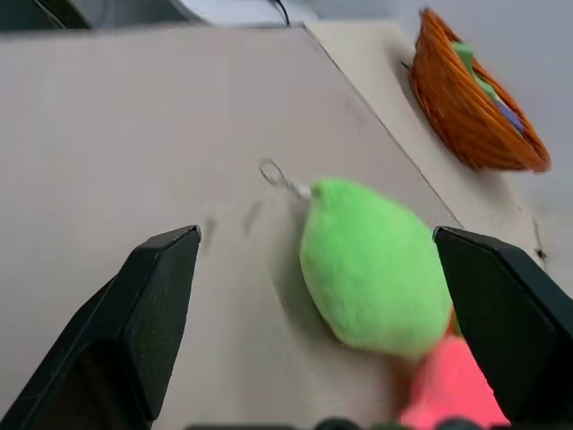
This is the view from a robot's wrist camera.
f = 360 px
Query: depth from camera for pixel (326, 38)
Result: Approx. 35.9 centimeters
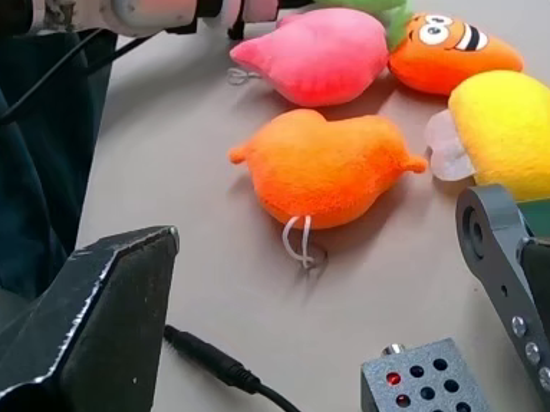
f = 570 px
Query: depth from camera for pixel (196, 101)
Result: Approx. 41.6 centimeters
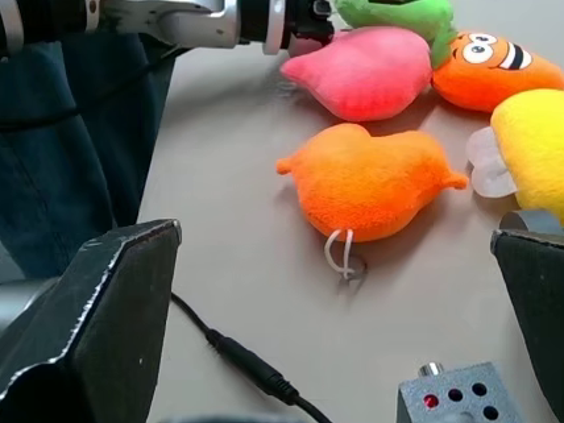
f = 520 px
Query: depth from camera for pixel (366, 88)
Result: Approx. 34.6 centimeters
